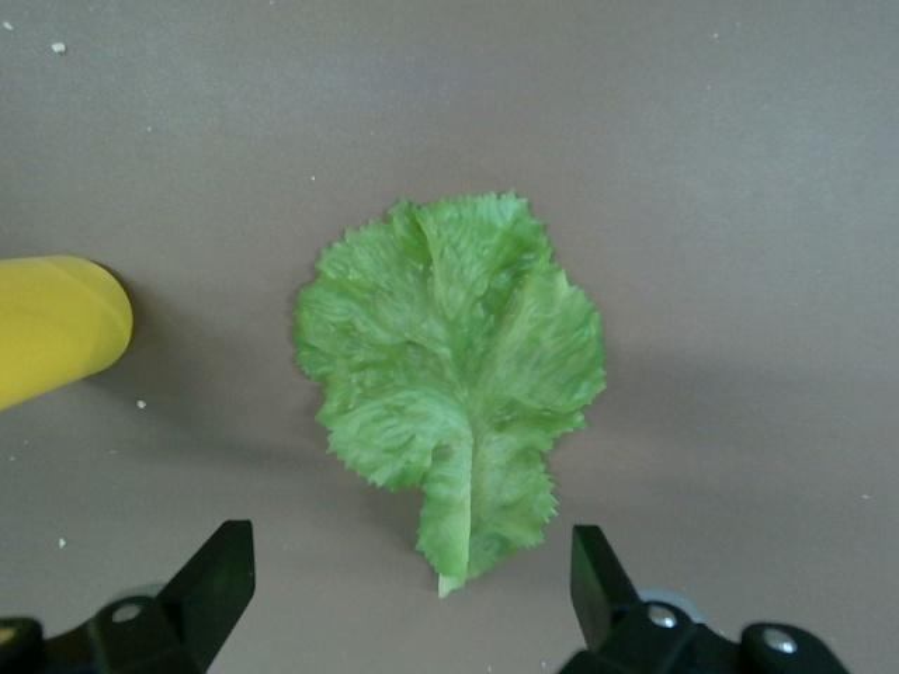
Ignoring left-right and up-down, how far ahead of the fingers along the approach axis is the leaf? -> 5.6 cm
Looking at this frame, should the TCP go left to align with the leaf? -> No
Going by the picture from the wrist, should the gripper shift up or shift down to point at the leaf? -> Up
